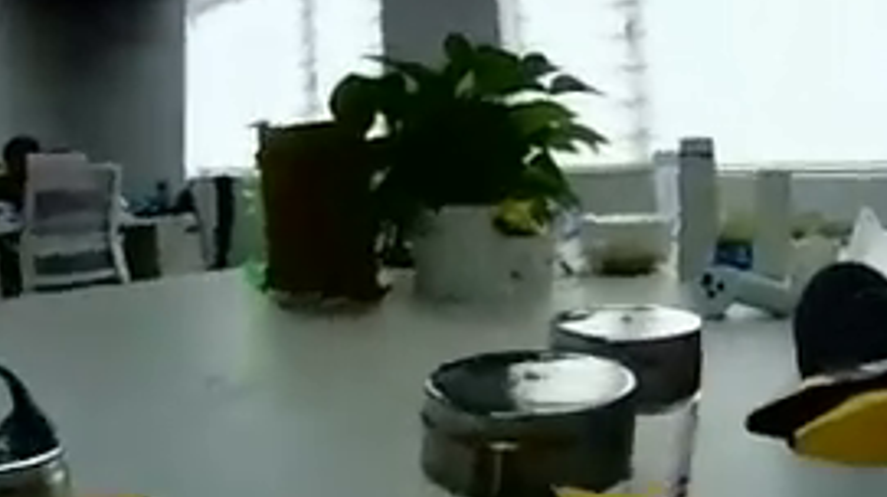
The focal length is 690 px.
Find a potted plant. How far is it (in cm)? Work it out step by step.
Position in the image: (469, 132)
Edges: (376, 202), (590, 131)
Apparent span = √((590 − 376)² + (202 − 131)²) = 225 px
True span ≈ 31.4 cm
Depth = focal length × true span ÷ apparent span = 690 × 31.4 ÷ 225 = 96.3 cm
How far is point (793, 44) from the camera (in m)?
1.962
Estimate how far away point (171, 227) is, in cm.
314.9
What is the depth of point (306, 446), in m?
0.430
